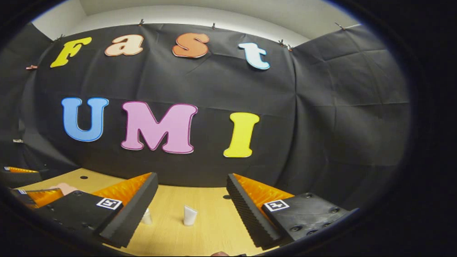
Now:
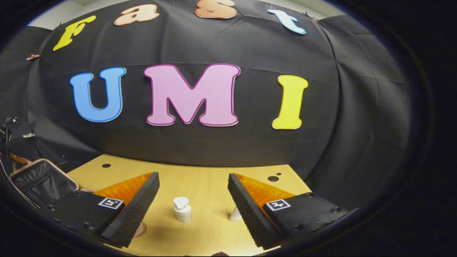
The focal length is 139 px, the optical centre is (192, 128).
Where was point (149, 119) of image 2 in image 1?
[123, 143]
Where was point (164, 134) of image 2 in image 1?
[134, 156]
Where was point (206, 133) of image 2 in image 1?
[167, 158]
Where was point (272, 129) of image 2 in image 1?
[224, 157]
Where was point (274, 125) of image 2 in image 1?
[225, 154]
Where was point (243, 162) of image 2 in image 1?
[200, 183]
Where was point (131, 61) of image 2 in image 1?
[114, 94]
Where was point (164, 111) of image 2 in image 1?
[135, 139]
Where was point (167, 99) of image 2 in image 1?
[138, 129]
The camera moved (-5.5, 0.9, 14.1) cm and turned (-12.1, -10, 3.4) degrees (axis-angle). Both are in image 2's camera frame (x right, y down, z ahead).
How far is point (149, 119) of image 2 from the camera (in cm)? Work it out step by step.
Same point in image 1: (123, 143)
Lens distortion: too large to triangulate
Depth by eye ≈ 54.9 cm
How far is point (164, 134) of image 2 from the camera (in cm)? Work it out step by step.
Same point in image 1: (134, 156)
Lens distortion: too large to triangulate
Depth by eye ≈ 57.7 cm
